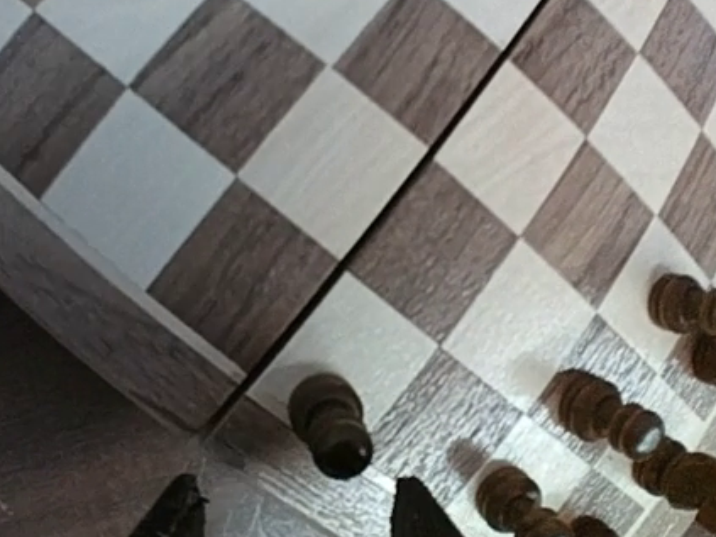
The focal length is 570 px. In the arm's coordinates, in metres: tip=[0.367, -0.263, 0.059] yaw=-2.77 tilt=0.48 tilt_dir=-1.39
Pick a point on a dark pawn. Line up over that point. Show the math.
Dark pawn: at (324, 404)
Going straight down, the gripper lands at: (288, 455)
Offset right in the picture ≈ 0.006 m
Offset up in the picture ≈ 0.015 m
Picture right, in the arm's axes = (cos(yaw), sin(yaw)) = (cos(-2.77), sin(-2.77)) = (-0.932, -0.363)
Picture up, in the arm's axes = (-sin(yaw), cos(yaw)) = (0.363, -0.932)
Move = offset right * picture right + offset up * picture up = 0.006 * (-0.932, -0.363) + 0.015 * (0.363, -0.932) = (0.000, -0.016) m
New position = tip + move = (0.367, -0.263) + (0.000, -0.016) = (0.367, -0.279) m
Distance to move = sqrt(0.000^2 + (-0.016)^2) = 0.016 m
Lined up to begin with (within 0.02 m)? 0.016 < 0.02, so yes
